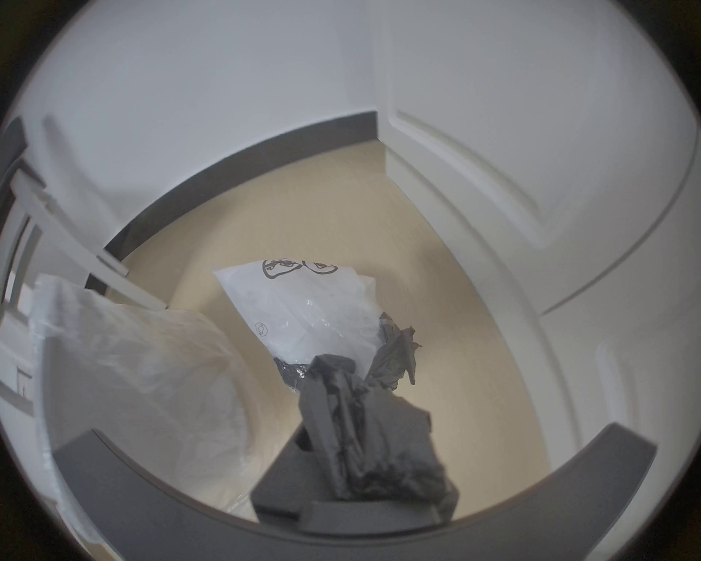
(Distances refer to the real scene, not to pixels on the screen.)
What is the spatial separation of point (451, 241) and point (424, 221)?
75 millimetres

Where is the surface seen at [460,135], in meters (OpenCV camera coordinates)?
(0.114, -0.151, 0.149)

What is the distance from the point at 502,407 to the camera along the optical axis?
0.172 metres

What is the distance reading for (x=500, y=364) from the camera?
198 mm

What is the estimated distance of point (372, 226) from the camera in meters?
0.329

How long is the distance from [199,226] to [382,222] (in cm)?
47.8

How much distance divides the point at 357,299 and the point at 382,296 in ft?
0.535

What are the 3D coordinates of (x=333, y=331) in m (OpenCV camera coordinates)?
(-0.009, 0.024, 0.091)

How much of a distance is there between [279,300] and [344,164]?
481 mm

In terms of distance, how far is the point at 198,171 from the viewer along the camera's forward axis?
1.304 ft

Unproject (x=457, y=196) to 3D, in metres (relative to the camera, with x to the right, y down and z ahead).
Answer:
(0.128, -0.102, 0.198)

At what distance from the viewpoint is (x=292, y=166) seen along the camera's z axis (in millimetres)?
485

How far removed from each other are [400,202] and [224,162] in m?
0.491

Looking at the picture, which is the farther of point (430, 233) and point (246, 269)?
point (430, 233)

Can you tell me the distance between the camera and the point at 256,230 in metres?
0.366

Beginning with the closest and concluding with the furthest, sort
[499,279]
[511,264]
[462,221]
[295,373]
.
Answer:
[295,373], [511,264], [499,279], [462,221]

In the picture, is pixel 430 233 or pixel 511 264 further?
pixel 430 233

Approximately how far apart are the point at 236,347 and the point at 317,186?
374 mm

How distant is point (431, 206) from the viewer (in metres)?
0.282

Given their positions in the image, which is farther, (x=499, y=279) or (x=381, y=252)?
(x=381, y=252)

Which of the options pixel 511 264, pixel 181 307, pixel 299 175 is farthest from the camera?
pixel 299 175

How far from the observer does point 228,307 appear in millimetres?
287

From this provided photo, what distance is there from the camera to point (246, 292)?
94 mm
